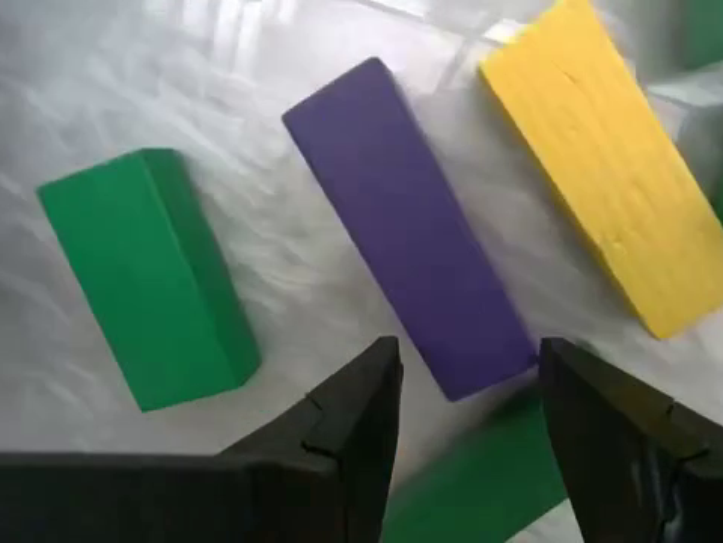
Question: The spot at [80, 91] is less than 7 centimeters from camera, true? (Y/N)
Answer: N

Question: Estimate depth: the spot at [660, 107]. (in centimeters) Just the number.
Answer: 10.7

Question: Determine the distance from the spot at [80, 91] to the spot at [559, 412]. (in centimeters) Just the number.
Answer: 13.7

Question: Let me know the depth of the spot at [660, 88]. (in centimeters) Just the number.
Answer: 10.6

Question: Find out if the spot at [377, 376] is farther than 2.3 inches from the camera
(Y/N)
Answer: Y

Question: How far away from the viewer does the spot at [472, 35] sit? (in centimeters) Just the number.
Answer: 11.1

